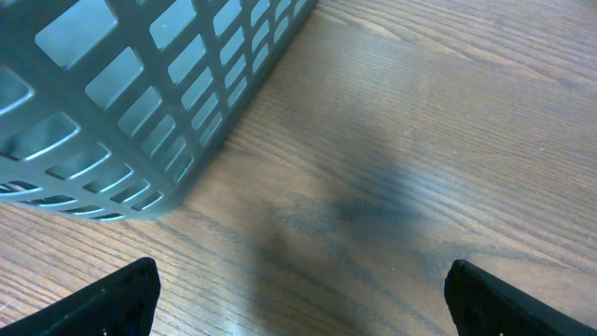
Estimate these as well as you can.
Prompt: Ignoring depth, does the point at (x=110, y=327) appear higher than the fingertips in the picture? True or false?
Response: false

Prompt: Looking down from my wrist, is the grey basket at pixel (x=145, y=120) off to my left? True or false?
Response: true

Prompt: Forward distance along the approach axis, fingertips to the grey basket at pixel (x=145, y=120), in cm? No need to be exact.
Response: 6

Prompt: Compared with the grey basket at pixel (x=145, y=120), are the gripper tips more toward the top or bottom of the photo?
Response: bottom

